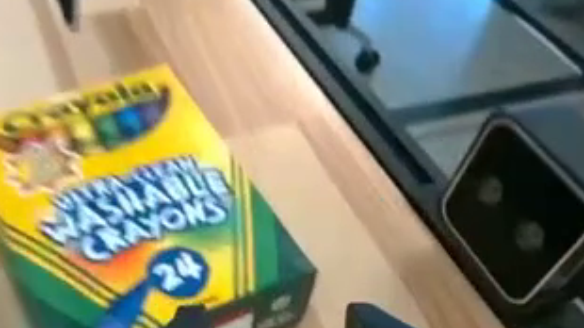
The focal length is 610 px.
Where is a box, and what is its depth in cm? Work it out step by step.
Location: (142, 232)
Edge pixels: (8, 275), (245, 178)
Span in the image = sqrt((245 - 8)^2 + (275 - 178)^2) = 256 px
True span: about 7.1 cm
Depth = focal length * true span / span in the image = 610 * 7.1 / 256 = 16.9 cm
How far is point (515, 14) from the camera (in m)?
2.122
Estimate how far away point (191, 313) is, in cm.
10.2
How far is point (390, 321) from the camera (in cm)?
9.7
